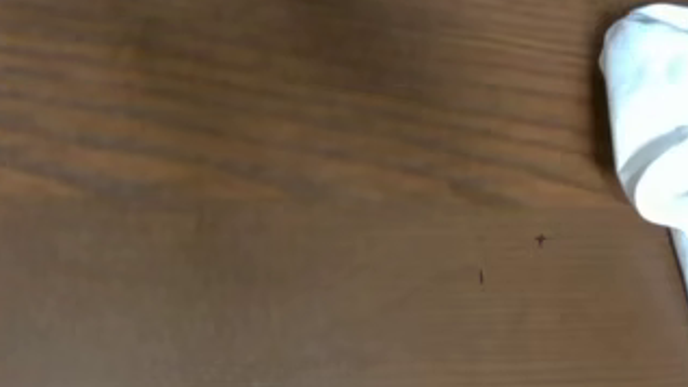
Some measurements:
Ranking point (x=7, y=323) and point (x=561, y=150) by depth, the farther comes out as point (x=561, y=150).
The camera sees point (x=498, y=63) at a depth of 36.6 cm.
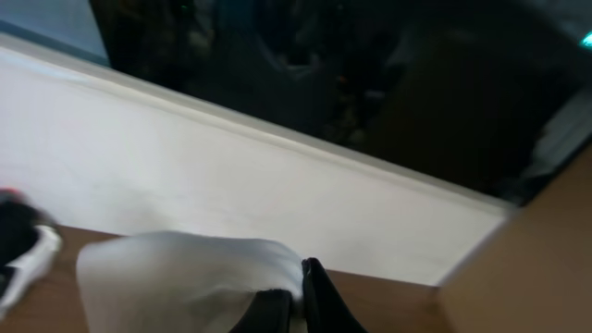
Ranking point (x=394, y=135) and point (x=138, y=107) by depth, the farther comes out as point (x=394, y=135).
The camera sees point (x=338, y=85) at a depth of 65.8 cm.
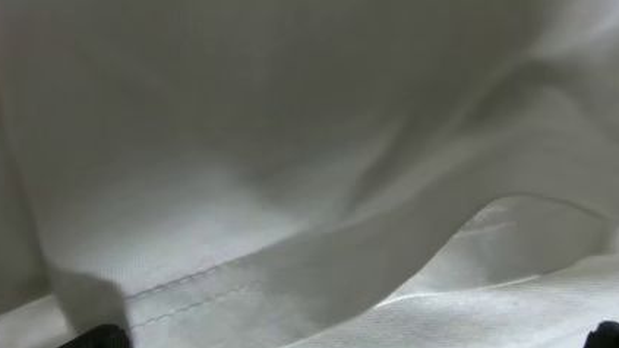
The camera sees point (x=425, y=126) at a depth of 10.6 cm.
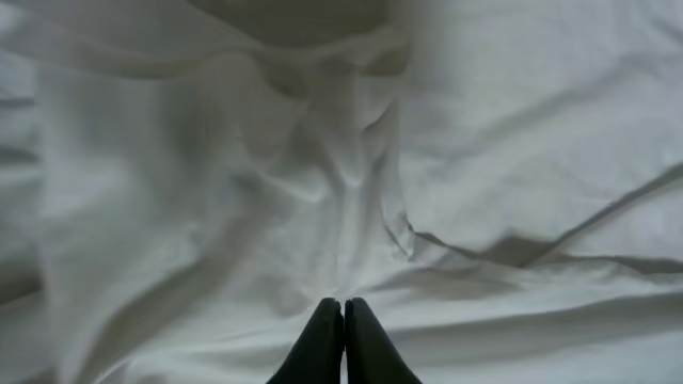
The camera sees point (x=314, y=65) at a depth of 13.8 cm.
